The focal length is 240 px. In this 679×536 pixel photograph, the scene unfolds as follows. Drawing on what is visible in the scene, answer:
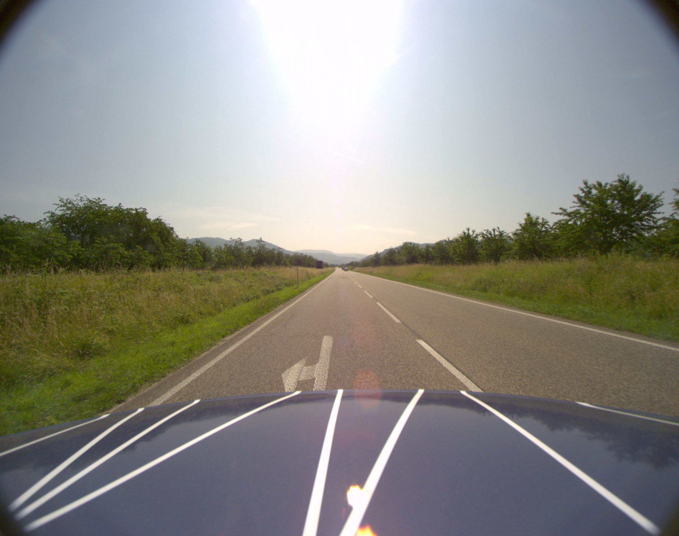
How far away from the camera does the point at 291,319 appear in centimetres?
828

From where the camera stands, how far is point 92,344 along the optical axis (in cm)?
495

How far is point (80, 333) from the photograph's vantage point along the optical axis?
492 centimetres

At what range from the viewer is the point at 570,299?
29.0 feet

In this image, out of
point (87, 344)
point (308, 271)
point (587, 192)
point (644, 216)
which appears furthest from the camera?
point (308, 271)

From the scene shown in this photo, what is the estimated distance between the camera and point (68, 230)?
34.6 meters

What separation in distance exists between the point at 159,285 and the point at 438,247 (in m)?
58.1

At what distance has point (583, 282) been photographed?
9.38 meters

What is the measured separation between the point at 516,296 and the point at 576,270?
8.30ft

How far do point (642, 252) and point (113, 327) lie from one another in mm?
47556

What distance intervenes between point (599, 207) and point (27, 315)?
2924 centimetres

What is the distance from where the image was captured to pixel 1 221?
25.1 meters

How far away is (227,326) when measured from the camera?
7.14m

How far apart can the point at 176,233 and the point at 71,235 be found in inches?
844

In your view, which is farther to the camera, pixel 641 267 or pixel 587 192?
pixel 587 192

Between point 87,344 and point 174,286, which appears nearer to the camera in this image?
point 87,344

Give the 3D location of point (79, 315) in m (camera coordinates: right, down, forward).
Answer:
(-5.97, 1.02, 5.44)

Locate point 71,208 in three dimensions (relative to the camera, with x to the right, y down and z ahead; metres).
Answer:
(-40.34, -9.22, 35.67)

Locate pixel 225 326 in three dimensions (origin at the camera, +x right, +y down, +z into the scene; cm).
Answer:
(-344, 168, 714)

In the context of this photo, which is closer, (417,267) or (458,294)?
(458,294)

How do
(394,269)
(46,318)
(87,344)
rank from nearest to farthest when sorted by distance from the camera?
(87,344)
(46,318)
(394,269)

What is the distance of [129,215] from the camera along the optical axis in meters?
39.4

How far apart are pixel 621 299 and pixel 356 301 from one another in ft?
30.2
